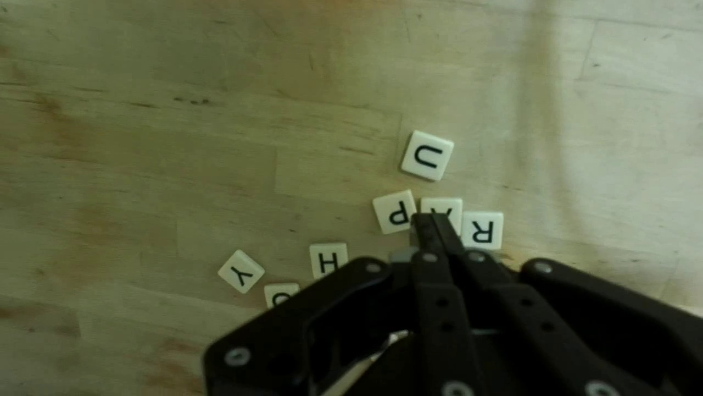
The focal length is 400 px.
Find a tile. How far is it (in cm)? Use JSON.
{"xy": [240, 271], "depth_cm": 21.1}
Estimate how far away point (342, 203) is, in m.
0.196
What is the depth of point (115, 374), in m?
0.254
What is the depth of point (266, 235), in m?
0.207
